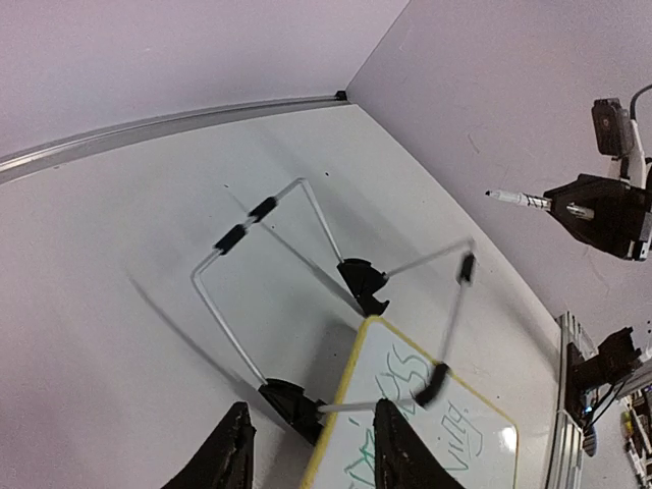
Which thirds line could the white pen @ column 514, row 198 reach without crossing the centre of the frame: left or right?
right
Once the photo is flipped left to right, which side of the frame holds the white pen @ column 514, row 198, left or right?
left
